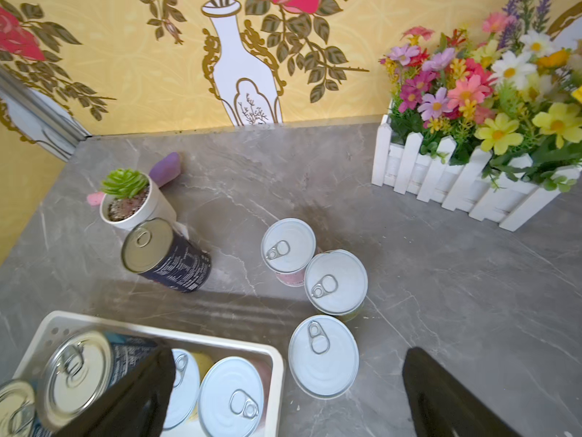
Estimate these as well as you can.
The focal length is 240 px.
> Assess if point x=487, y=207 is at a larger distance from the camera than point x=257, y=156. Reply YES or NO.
NO.
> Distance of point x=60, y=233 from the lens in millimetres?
505
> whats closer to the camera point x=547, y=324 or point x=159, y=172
point x=547, y=324
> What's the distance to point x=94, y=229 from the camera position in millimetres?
492
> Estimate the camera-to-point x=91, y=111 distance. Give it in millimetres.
598
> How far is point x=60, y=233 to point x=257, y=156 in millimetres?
448
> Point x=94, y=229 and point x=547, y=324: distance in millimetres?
740
